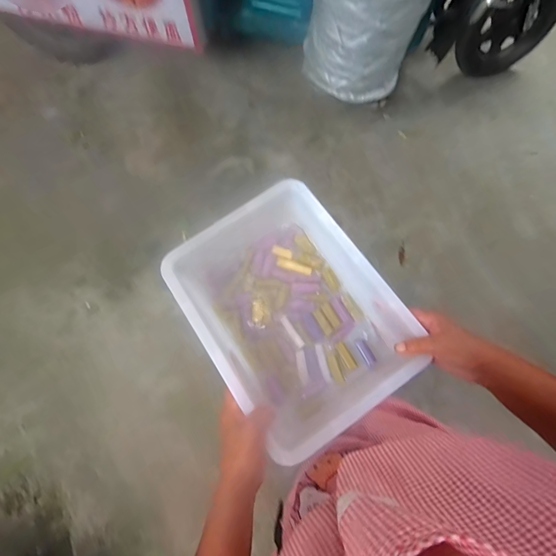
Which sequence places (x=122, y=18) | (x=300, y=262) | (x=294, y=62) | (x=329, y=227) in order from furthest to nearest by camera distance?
(x=294, y=62)
(x=122, y=18)
(x=300, y=262)
(x=329, y=227)

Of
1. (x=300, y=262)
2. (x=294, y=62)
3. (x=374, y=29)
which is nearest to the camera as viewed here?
(x=300, y=262)

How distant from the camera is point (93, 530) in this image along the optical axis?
3.554 ft

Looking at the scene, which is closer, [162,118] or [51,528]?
[51,528]

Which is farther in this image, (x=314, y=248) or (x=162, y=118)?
(x=162, y=118)

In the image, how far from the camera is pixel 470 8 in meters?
1.308

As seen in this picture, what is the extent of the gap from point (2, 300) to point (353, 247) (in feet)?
5.049

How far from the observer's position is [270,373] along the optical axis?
484 millimetres

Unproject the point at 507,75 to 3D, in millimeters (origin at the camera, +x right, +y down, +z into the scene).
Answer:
(1186, -1047, 1721)

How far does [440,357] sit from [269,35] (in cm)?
156.5

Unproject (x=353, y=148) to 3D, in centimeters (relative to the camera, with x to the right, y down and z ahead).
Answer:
(34.2, -59.0, 152.2)

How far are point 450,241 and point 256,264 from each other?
1.092 meters

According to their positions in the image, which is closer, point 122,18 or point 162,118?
point 122,18

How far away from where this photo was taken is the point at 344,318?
507 millimetres

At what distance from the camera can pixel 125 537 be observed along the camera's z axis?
1.076 metres

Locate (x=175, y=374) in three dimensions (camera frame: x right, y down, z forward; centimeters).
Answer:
(-39.1, 37.0, 128.0)

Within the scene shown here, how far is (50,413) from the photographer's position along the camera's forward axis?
3.917ft

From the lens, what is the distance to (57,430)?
118.0cm

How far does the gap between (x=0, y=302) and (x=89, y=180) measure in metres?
0.615

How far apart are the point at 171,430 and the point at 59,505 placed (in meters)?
0.422

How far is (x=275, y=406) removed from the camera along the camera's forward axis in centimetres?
45.8

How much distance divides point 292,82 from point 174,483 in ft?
5.628

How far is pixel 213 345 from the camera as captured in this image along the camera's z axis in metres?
0.428
